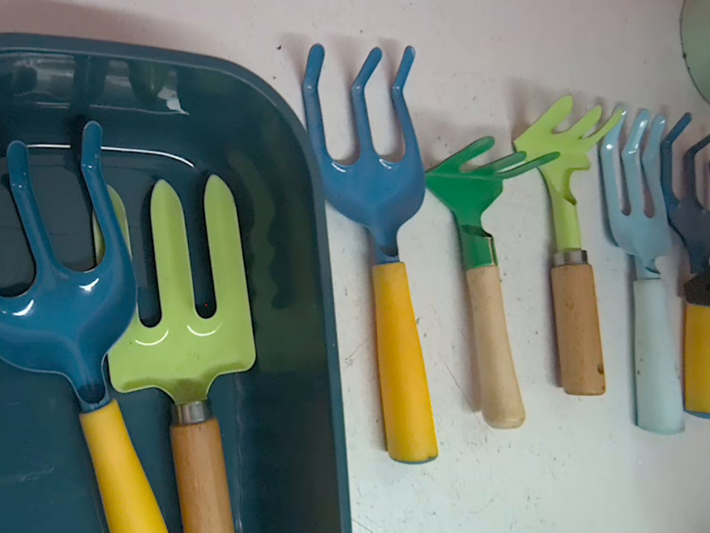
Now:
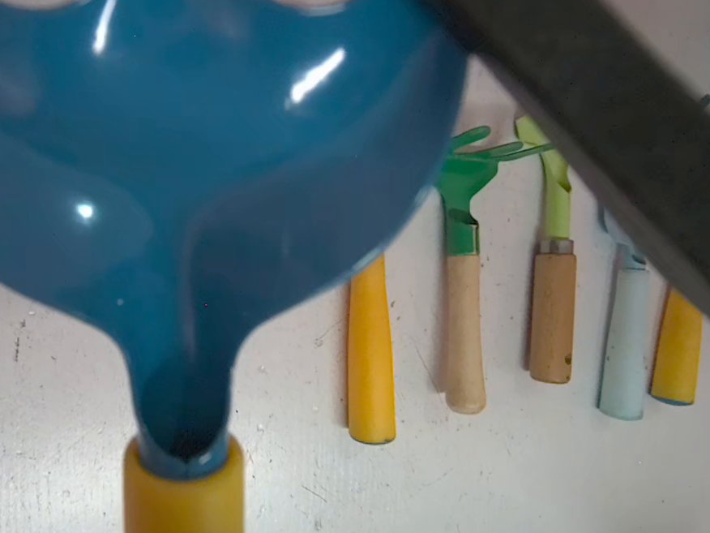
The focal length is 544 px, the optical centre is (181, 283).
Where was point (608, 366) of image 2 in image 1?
[639, 379]
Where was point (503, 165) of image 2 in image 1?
[507, 182]
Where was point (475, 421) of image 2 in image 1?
[515, 440]
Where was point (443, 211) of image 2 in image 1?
[456, 227]
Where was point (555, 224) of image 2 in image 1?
[566, 236]
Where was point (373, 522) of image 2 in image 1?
out of view
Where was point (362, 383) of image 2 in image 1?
[398, 399]
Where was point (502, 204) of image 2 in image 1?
[511, 221]
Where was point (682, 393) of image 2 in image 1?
out of view
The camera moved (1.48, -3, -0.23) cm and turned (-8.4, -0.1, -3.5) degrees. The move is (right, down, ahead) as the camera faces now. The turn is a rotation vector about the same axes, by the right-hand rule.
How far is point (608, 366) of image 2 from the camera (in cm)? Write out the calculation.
In image 1: (639, 379)
Lens distortion: small
With the camera's turn undone = (639, 379) rotated by (8.4, 0.1, 3.5) degrees = (628, 326)
Parallax in y = 326 - 366 = -40 px
Pixels from centre = 326 - 283 = 43 px
Depth = (focal length * move down - pixels from centre * move ahead) / parallax = (544 * (-3) - 43 * (-0.23)) / (-40) = (-1632 - (-9.89)) / (-40) = -1622.11 / (-40) = 40.6 cm
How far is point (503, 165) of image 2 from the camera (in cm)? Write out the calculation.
In image 1: (507, 182)
Lens distortion: small, but non-square pixels can throw off triangulation
Depth ≈ 35.1 cm
